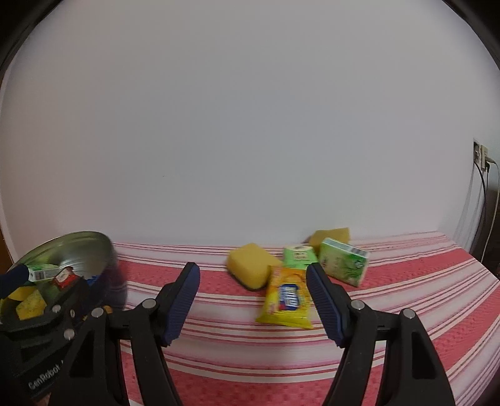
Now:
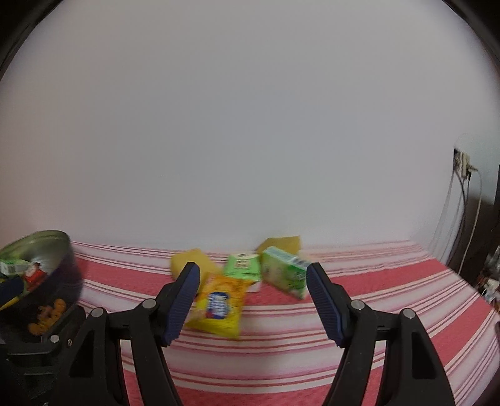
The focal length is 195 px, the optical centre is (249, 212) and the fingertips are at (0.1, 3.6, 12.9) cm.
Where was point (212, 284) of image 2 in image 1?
[280, 277]
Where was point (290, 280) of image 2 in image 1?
[349, 268]
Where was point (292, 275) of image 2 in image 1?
[351, 264]
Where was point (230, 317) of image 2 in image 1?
[302, 307]
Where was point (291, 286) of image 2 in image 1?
[348, 274]
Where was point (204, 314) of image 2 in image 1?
[277, 307]
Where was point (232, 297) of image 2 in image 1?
[302, 288]
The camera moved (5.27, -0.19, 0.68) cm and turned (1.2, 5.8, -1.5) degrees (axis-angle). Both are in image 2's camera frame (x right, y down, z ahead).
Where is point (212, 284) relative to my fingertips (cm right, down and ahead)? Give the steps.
Same point in image 1: (280, 277)
Lens distortion: too large to triangulate
Estimated depth ≈ 19.6 cm
Right of the camera ≈ -3.9 cm
Down from the camera ≈ 7.7 cm
From the fingertips = (right, down, depth) − fingertips = (-3.9, 7.7, 19.6) − (0.1, 3.6, 12.9) = (-4.0, 4.1, 6.7) cm
Between the fingers? no
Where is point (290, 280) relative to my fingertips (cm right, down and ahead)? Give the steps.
Same point in image 1: (349, 268)
Lens distortion: too large to triangulate
Estimated depth ≈ 22.2 cm
Right of the camera ≈ 5.0 cm
Down from the camera ≈ 8.3 cm
From the fingertips = (right, down, depth) − fingertips = (5.0, 8.3, 22.2) − (0.1, 3.6, 12.9) = (4.9, 4.7, 9.3) cm
Between the fingers? no
